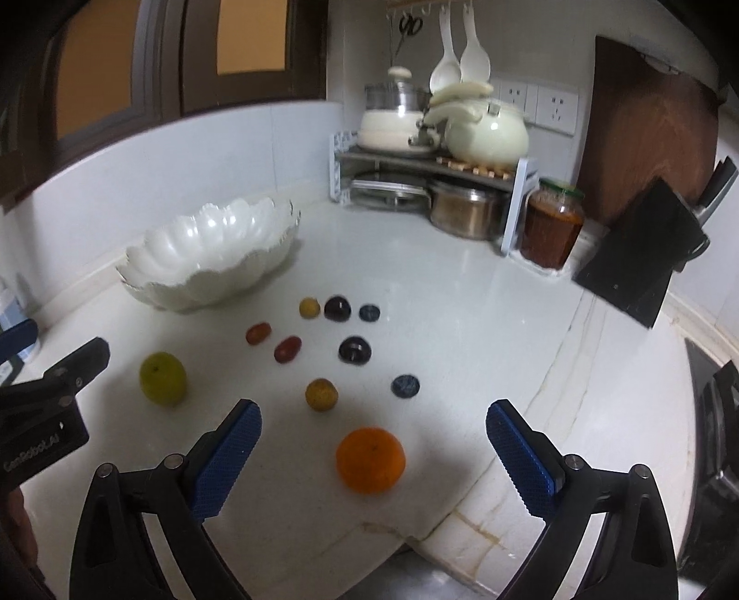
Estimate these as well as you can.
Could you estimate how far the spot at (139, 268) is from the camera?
12.5 in, roughly.
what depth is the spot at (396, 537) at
I'd estimate 5.6 in.
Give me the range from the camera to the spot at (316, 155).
22.6 in, roughly.
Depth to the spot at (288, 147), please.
The depth is 20.3 in.
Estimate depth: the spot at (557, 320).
Somewhere near 12.6 in.
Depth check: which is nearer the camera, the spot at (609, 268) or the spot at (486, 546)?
I'd say the spot at (486, 546).
